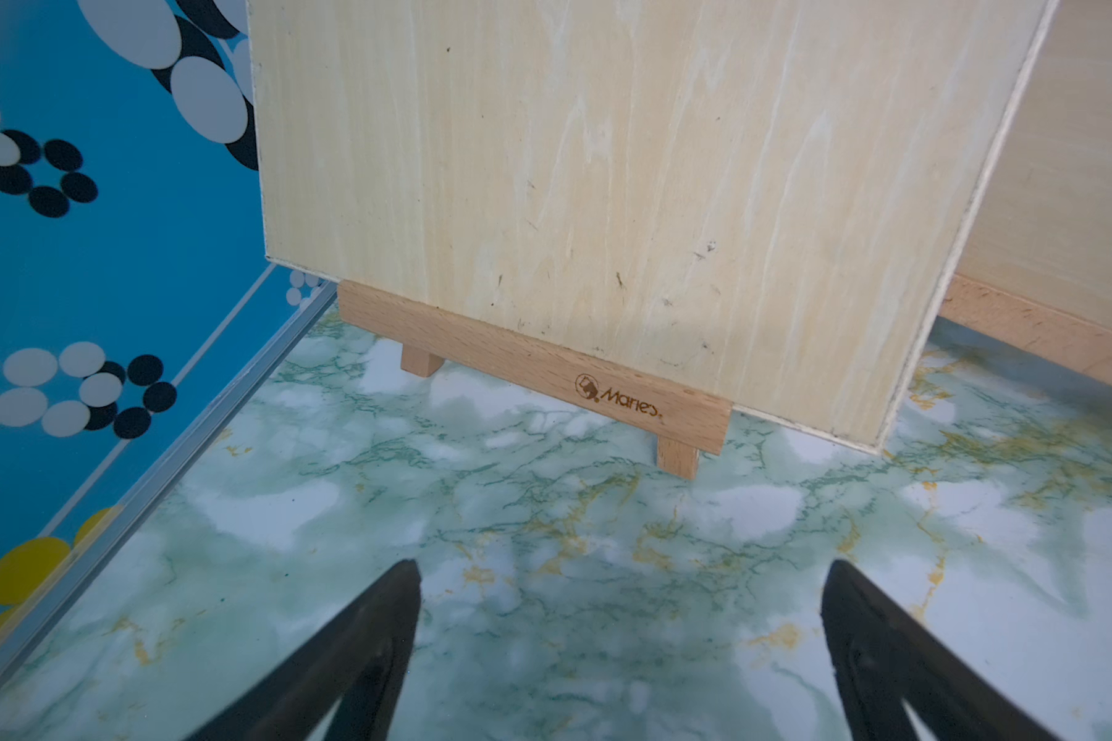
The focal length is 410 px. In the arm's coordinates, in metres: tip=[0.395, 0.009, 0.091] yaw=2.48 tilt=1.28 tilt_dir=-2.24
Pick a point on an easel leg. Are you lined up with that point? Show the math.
Easel leg: pixel (681, 459)
Spot straight below the gripper: (613, 666)
Error right in the image ≈ 0.033 m
Error up in the image ≈ 0.073 m
Image right, in the arm's axes = (cos(yaw), sin(yaw)) = (cos(2.48), sin(2.48)) = (-0.789, 0.614)
Image up, in the arm's axes = (-sin(yaw), cos(yaw)) = (-0.614, -0.789)
Move = error right · image right + error up · image up = 0.033 · (-0.789, 0.614) + 0.073 · (-0.614, -0.789) = (-0.071, -0.037) m
New position = tip + move = (0.395, 0.009) + (-0.071, -0.037) = (0.324, -0.028) m
Length of the move = √((-0.071)² + (-0.037)²) = 0.080 m
Lined up (within 0.02 m)? 0.080 ≥ 0.02, so no
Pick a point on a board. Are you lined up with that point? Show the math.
Board: pixel (685, 189)
Spot straight below the gripper: (613, 666)
Error right in the image ≈ 0.027 m
Error up in the image ≈ 0.110 m
Image right, in the arm's axes = (cos(yaw), sin(yaw)) = (cos(2.48), sin(2.48)) = (-0.789, 0.614)
Image up, in the arm's axes = (-sin(yaw), cos(yaw)) = (-0.614, -0.789)
Move = error right · image right + error up · image up = 0.027 · (-0.789, 0.614) + 0.110 · (-0.614, -0.789) = (-0.089, -0.070) m
New position = tip + move = (0.395, 0.009) + (-0.089, -0.070) = (0.306, -0.061) m
Length of the move = √((-0.089)² + (-0.070)²) = 0.113 m
Lined up (within 0.02 m)? 0.113 ≥ 0.02, so no
